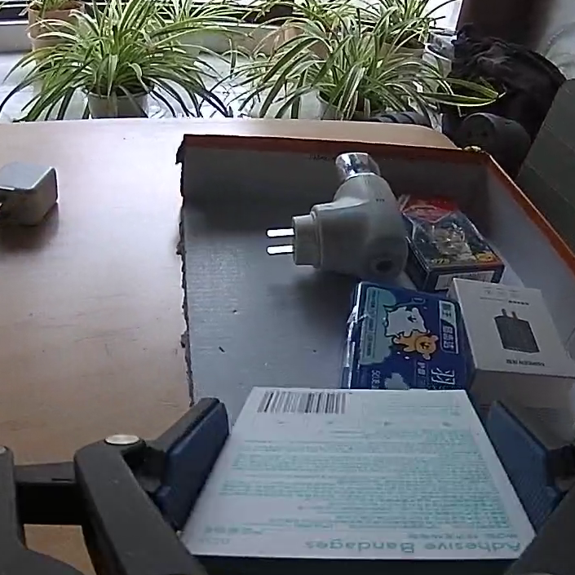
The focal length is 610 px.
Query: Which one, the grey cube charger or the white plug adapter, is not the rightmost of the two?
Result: the grey cube charger
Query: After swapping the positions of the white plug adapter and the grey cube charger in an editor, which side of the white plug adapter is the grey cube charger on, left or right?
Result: right
